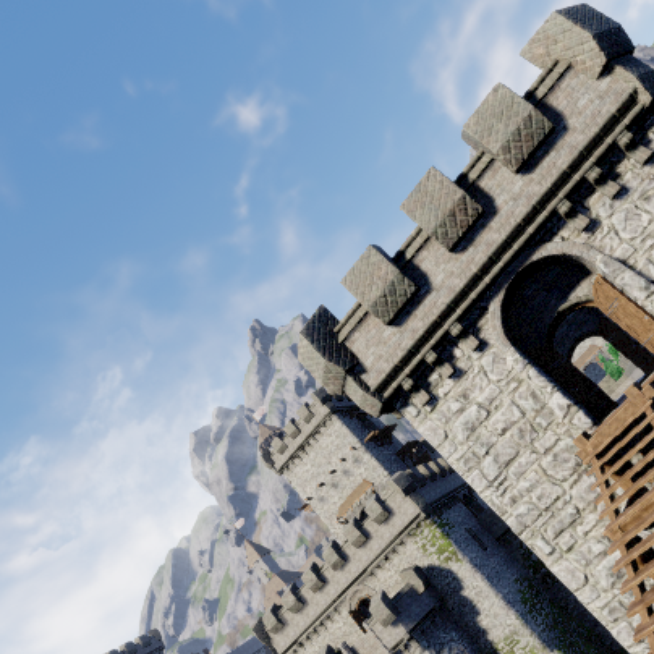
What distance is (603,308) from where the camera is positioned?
1287cm

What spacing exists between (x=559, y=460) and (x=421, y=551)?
3178cm

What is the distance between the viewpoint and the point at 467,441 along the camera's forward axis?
13.3 m

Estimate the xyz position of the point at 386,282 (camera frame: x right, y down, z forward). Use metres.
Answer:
(1.66, -1.15, 13.97)

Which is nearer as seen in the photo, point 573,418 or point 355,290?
point 573,418

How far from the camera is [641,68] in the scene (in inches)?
476

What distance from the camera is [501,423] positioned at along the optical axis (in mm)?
12887

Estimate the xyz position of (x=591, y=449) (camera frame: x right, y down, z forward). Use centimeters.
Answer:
(527, 241, 947)

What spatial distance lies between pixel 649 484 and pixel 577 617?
38.2 meters

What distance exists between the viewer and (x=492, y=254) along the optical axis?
13091 millimetres

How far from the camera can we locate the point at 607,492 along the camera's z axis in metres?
8.16

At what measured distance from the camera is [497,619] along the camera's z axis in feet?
119

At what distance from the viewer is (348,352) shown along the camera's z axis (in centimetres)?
1480

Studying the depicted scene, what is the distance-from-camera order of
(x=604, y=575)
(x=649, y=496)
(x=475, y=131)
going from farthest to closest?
(x=475, y=131) → (x=604, y=575) → (x=649, y=496)

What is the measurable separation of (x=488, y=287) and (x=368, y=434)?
4737 centimetres

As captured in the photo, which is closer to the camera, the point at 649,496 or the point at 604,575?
the point at 649,496

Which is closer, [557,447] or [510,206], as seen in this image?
[557,447]

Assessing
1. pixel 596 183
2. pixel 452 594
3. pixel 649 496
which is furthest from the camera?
pixel 452 594

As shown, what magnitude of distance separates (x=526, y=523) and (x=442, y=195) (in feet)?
28.6

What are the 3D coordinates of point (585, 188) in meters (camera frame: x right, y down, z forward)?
(6.49, -3.44, 12.62)

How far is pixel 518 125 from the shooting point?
12.7 m

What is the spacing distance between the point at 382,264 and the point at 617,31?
790cm

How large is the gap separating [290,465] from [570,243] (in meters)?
51.8
